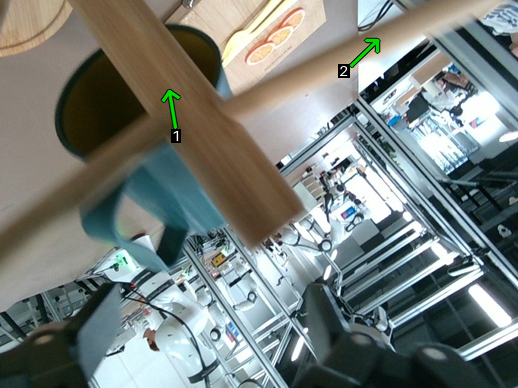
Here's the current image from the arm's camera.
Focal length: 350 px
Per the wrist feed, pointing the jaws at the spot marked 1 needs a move up.
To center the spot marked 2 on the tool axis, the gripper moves 5.1 cm to the right and 10.6 cm up.
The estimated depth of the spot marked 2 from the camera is 9.8 cm.
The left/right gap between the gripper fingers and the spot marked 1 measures 1.2 cm to the left.
